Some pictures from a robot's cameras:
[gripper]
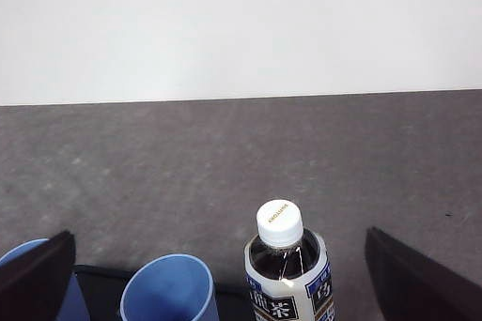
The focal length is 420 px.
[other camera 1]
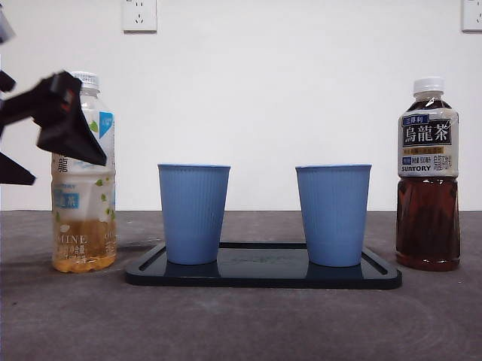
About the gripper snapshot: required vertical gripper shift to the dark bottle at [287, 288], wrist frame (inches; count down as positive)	+4.9
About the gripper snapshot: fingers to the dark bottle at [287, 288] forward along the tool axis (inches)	5.0
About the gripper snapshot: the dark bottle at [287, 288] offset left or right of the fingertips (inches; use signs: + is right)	+1.8
